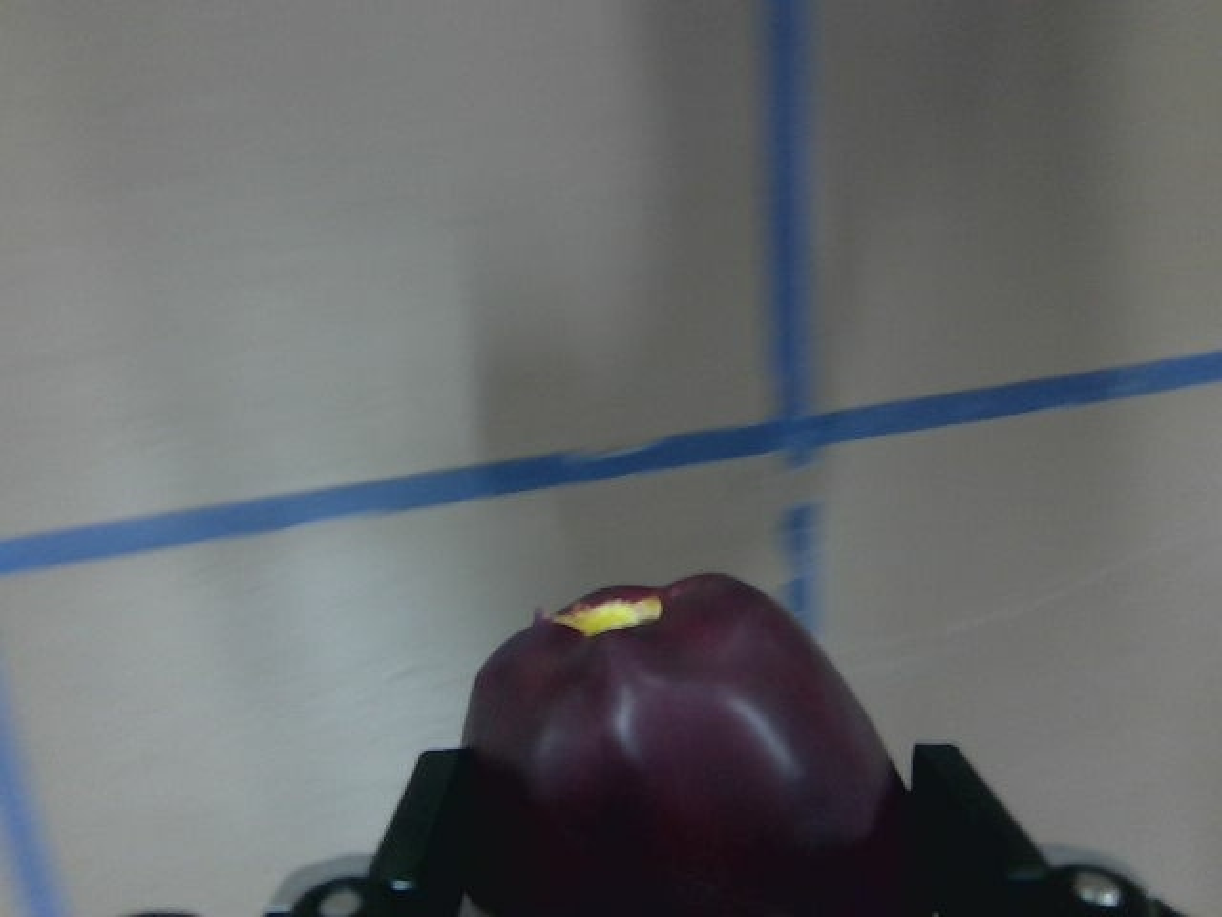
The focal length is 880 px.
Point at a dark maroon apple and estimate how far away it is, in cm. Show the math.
Position in the image: (680, 763)
Edges: (468, 746), (883, 746)
Apparent size = 883 - 468 = 415 px
Actual size ≈ 7.1 cm
Distance from the camera = focal length × actual size / apparent size = 880 × 7.1 / 415 = 15.1 cm
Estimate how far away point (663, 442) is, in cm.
25.5
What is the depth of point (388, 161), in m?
0.23
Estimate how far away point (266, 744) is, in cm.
25.9
